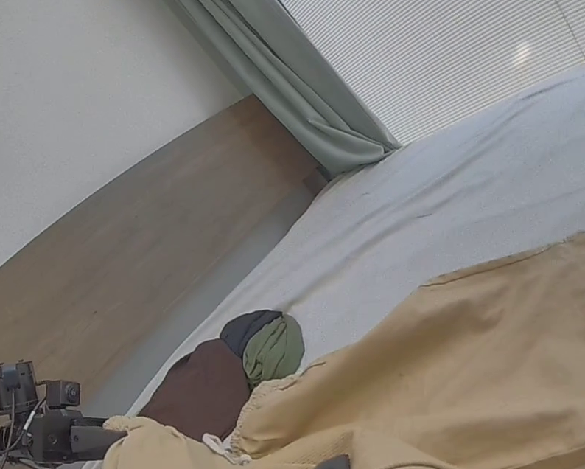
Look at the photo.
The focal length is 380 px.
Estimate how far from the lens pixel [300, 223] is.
1256 millimetres or so.
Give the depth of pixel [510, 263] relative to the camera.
It's 373 millimetres away.
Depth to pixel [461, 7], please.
Roughly 1001 millimetres from the viewpoint.
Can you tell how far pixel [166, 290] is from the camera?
Estimated at 1090 millimetres.
